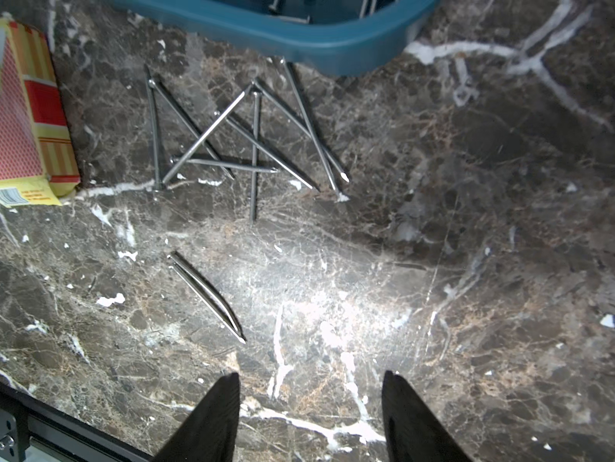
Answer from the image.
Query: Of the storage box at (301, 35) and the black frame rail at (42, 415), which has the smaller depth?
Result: storage box
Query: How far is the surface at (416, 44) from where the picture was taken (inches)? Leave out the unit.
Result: 5.1
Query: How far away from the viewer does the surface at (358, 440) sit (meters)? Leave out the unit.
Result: 0.179
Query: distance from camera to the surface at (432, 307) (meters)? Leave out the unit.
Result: 0.151
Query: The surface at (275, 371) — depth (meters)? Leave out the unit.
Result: 0.186
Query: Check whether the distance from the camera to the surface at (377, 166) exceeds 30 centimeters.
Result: No
